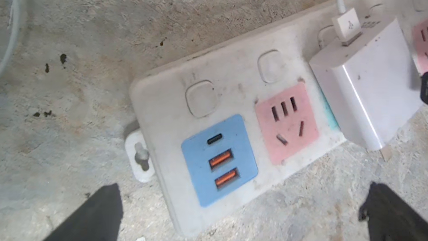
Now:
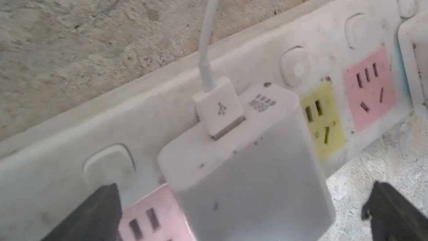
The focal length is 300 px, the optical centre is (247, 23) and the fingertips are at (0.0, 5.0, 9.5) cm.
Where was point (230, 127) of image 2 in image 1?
[354, 38]
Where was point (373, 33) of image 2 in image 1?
out of view
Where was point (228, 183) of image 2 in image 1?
[364, 64]
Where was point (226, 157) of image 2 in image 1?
[361, 48]
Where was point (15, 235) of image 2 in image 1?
[226, 94]
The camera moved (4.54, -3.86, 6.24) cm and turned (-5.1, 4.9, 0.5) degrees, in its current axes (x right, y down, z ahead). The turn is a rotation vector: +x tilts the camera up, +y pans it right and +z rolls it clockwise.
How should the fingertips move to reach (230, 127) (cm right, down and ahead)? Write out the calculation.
Match in image 1: (354, 38)
Lens distortion: small
Corrected for the turn = (354, 38) rotated by (5.1, -4.9, -0.5) degrees = (326, 10)
Disparity in y = 10 - 127 = -117 px
Pixels from centre = 10 - 23 = -13 px
Depth = (focal length * move down - pixels from centre * move ahead) / disparity = (300 * (-3.86) - (-13) * 6.24) / (-117) = (-1158 - (-81.12)) / (-117) = -1076.88 / (-117) = 9.2 cm
Right of the camera ~ -0.5 cm
Down from the camera ~ 3.0 cm
From the fingertips = (right, down, depth) - fingertips = (-0.5, 3.0, 9.2) - (0.0, 5.0, 9.5) = (-0.5, -2.0, -0.3) cm
Between the fingers? no
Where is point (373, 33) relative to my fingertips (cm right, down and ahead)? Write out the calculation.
Match in image 1: out of view, so can't triangulate
Depth by eye ~ 15.6 cm
Right of the camera = (x - centre x) * depth / focal length = (373 - 247) * 15.6 / 300 = 6.6 cm
Down from the camera = (y - centre y) * depth / focal length = (33 - 23) * 15.6 / 300 = 0.5 cm
From the fingertips = (right, down, depth) - fingertips = (6.6, 0.5, 15.6) - (0.0, 5.0, 9.5) = (6.6, -4.5, 6.1) cm
Between the fingers? no
